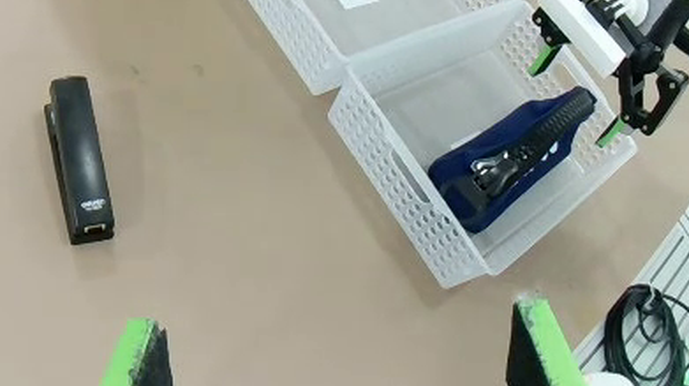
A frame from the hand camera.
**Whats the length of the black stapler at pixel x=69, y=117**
Somewhere around 119 millimeters.

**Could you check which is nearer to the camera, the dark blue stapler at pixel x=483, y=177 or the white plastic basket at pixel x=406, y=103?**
The dark blue stapler is closer.

